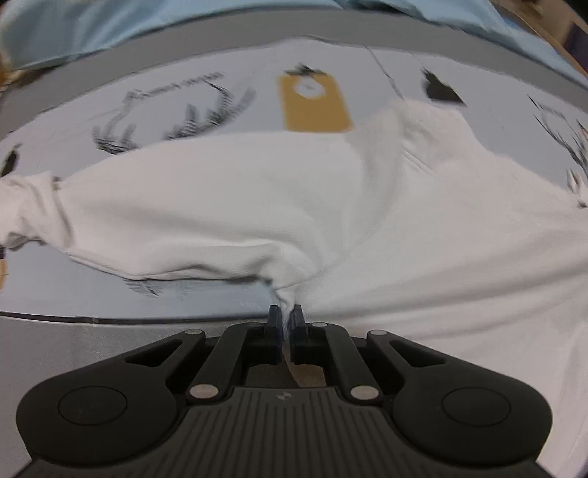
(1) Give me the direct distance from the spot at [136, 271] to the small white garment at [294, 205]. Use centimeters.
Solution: 12.0
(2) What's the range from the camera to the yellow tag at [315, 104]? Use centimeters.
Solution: 24.9
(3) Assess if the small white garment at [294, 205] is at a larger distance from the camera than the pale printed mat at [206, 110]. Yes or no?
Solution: No.
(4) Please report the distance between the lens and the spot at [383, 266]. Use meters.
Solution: 0.171
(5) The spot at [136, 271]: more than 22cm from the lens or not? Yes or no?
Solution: No.
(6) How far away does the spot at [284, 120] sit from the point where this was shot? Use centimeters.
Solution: 24.1
